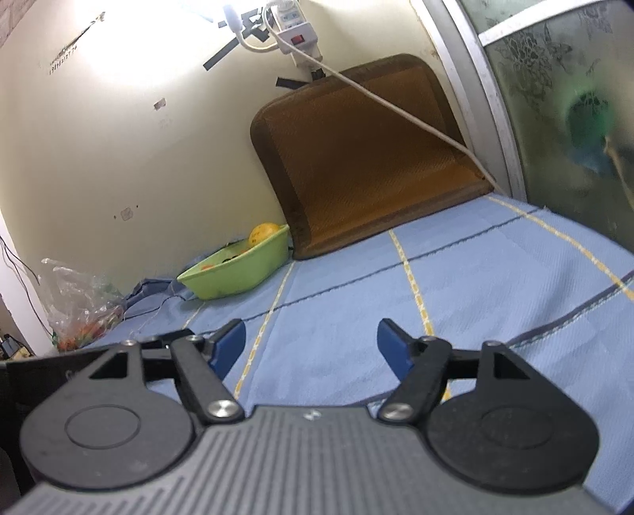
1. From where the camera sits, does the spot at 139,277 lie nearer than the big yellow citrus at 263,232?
No.
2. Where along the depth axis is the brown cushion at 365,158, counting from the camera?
46.1 cm.
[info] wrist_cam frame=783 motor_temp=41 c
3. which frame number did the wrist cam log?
frame 783
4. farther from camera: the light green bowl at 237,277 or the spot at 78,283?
The spot at 78,283.
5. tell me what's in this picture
an open gripper with blue-tipped jaws faces a blue cloth with yellow and dark stripes, where a green bowl with a yellow fruit, a clear bag and a brown panel sit near a pale wall.
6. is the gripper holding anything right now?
no, the jaws are open with nothing between them.
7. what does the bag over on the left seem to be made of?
clear thin plastic
